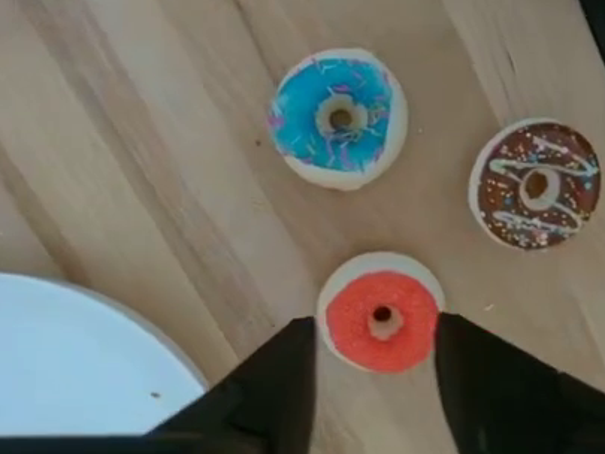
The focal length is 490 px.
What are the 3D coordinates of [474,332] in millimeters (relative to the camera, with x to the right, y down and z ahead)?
(34, 21, 92)

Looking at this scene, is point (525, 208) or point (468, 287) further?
point (468, 287)

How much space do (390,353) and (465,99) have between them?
10.1cm

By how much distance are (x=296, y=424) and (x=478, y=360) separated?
3.2 centimetres

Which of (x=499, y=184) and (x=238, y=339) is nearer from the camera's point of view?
(x=499, y=184)

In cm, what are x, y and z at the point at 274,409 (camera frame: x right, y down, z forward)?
(-0.4, 2.5, 6.5)

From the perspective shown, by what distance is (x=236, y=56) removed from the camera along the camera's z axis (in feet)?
0.614

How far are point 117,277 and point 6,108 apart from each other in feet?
0.259

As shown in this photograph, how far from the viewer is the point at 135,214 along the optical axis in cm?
20.2

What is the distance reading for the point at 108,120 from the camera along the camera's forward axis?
0.195m

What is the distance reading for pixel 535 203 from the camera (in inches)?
6.74

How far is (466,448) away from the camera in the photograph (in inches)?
3.36

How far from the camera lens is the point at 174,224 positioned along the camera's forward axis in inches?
7.93

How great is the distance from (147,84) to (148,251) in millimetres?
67

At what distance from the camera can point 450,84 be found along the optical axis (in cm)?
18.3

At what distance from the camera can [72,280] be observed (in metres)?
0.209

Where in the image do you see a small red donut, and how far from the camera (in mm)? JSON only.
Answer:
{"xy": [381, 323], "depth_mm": 182}
